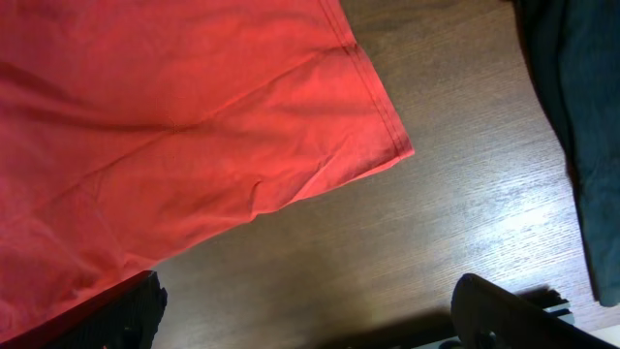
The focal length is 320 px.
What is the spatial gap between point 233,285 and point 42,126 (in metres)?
0.270

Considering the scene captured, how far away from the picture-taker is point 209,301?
14.61 inches

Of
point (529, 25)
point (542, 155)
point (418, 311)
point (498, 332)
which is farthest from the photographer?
point (418, 311)

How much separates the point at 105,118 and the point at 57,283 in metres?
0.207

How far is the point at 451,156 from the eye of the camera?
31.8 centimetres

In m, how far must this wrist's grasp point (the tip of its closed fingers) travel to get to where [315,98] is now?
0.239

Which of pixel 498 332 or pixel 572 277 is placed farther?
pixel 572 277

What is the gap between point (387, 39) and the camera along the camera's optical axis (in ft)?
0.991

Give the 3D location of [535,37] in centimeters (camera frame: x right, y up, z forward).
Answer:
(21.0, 12.5, 28.6)

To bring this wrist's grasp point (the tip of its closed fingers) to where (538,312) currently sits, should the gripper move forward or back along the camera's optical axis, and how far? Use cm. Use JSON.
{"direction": "back", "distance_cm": 2.7}

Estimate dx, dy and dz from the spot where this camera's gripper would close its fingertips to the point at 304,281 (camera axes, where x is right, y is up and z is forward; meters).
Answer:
(-0.003, -0.088, 0.262)

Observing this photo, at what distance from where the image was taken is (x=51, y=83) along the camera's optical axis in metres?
0.319

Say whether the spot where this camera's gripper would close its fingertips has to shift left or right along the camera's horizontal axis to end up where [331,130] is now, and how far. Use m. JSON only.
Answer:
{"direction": "right", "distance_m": 0.025}

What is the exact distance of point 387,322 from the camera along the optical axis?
358mm

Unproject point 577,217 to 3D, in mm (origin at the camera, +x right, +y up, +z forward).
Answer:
(278, -45, 319)

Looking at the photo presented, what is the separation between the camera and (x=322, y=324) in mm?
366

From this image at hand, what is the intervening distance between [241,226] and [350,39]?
0.225 metres

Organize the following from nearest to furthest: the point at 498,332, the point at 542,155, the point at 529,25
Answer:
the point at 498,332 → the point at 529,25 → the point at 542,155

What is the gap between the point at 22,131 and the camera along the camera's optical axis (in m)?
0.335

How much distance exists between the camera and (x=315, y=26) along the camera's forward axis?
299 mm

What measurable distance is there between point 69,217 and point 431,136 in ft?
1.322

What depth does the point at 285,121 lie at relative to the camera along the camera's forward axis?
0.312m

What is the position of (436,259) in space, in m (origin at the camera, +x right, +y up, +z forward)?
(0.140, -0.093, 0.340)

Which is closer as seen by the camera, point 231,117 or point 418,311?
point 231,117

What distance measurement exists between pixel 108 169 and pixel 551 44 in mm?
454

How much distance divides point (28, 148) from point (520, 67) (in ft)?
1.689

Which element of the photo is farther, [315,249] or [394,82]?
[315,249]
